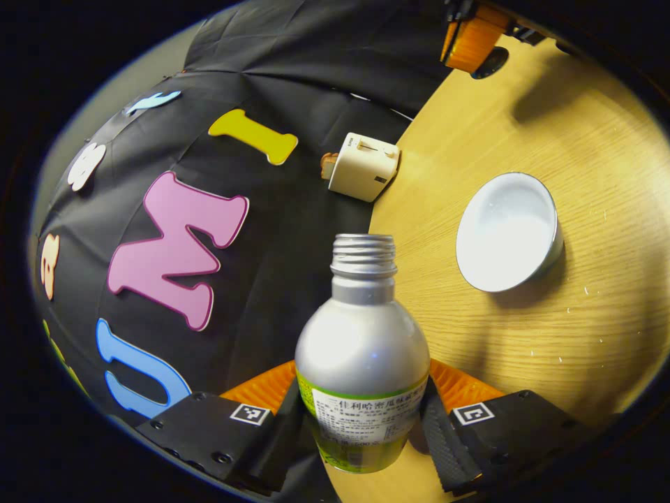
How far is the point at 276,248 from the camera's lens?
494mm

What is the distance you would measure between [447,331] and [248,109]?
85.1cm

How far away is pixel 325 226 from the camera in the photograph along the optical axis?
1.818ft

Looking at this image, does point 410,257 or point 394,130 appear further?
point 394,130

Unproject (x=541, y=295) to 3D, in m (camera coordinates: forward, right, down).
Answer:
(0.103, 0.140, 0.035)

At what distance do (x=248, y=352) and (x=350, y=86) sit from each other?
1013 mm

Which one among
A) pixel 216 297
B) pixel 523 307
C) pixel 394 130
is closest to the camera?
pixel 523 307

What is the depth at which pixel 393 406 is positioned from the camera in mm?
68

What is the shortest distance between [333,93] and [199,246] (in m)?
0.77

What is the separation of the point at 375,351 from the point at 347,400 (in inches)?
1.04

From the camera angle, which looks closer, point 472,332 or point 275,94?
point 472,332

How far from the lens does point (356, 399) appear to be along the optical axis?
0.07 m

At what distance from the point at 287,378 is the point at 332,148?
702 millimetres

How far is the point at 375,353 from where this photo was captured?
73 millimetres

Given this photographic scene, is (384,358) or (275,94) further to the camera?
(275,94)

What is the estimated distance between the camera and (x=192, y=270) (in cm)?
40.3

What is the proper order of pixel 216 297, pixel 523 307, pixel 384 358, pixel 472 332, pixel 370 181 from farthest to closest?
pixel 370 181 → pixel 216 297 → pixel 472 332 → pixel 523 307 → pixel 384 358

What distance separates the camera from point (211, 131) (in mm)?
508

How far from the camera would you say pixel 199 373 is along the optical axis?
0.34 meters

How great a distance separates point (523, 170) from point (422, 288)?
20.7cm

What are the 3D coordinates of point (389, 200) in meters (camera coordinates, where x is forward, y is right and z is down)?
(0.513, 0.126, -0.137)

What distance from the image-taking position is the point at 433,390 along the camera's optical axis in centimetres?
7.9

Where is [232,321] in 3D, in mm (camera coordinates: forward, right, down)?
(406, -213, 158)
